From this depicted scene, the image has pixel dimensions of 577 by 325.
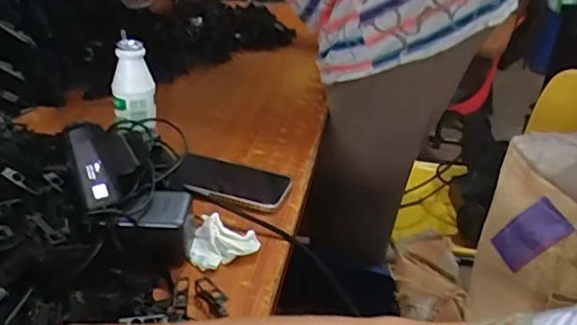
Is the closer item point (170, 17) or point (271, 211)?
point (271, 211)

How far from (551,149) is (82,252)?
590mm

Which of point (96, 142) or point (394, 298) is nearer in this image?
point (96, 142)

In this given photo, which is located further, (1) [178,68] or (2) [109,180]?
(1) [178,68]

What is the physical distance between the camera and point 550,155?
74.5 cm

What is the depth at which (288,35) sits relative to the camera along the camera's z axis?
45.33 inches

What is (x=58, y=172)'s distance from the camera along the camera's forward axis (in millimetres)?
538

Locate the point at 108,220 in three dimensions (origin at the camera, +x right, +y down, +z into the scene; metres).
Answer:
(-0.166, 0.054, 0.519)

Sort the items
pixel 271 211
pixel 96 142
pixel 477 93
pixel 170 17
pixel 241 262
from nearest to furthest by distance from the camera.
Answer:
pixel 96 142
pixel 241 262
pixel 271 211
pixel 170 17
pixel 477 93

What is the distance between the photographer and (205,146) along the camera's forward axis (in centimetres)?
71.4

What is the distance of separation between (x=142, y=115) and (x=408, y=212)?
712mm

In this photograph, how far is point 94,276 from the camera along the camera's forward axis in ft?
1.551

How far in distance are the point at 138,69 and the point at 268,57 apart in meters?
0.426

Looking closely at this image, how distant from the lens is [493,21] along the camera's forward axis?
0.854 m

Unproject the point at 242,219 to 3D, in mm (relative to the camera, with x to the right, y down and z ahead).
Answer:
(-49, 62, 605)

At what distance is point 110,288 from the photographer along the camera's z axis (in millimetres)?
475

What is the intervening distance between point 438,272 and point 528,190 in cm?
24.3

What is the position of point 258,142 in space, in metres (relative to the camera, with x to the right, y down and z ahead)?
(-0.040, -0.027, 0.768)

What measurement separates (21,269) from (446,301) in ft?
2.145

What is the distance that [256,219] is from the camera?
0.611 meters

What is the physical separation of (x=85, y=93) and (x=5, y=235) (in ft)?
1.449

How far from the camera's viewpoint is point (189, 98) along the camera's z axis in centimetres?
81.5

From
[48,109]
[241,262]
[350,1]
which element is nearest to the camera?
[241,262]
